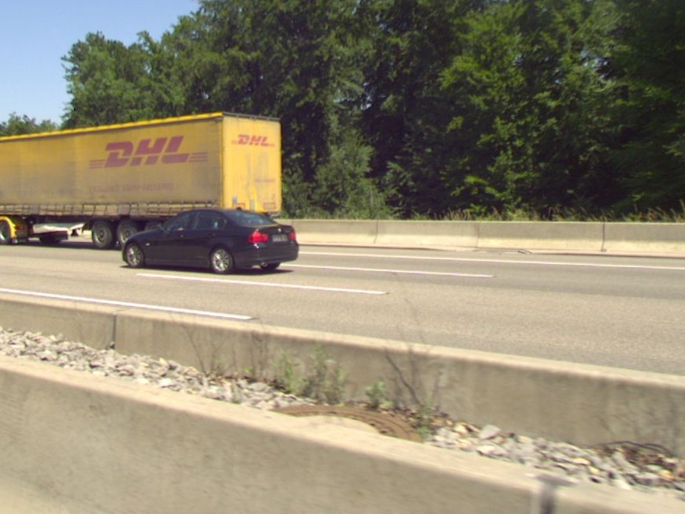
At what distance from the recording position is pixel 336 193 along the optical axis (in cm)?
2291

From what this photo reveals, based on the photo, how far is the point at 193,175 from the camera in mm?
22425

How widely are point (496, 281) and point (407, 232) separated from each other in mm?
10097

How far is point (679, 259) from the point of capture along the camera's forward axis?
20.8 metres

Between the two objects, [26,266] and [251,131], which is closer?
[26,266]

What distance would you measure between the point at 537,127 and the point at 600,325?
42678 millimetres

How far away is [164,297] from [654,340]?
24.1 ft

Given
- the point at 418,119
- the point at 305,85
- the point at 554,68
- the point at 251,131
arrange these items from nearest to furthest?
the point at 251,131 → the point at 554,68 → the point at 305,85 → the point at 418,119

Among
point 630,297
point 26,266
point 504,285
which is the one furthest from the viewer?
point 26,266

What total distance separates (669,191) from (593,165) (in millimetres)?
9940

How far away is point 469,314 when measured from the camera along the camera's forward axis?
1106 centimetres

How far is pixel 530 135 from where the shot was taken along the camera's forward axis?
167 feet

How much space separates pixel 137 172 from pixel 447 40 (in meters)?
50.8

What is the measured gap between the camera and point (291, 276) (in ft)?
54.9

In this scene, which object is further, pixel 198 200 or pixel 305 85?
pixel 305 85

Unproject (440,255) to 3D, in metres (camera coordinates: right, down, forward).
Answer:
(2.74, -0.09, 23.64)

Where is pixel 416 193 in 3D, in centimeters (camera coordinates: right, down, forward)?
(531, -461, 5989)

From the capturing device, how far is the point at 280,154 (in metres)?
20.6

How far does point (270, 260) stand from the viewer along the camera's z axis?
1555cm

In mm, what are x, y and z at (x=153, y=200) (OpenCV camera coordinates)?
(-5735, -1626, 23216)

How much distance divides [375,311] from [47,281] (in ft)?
25.7

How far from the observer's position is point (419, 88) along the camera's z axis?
223 ft

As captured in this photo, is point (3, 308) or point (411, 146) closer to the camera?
point (3, 308)
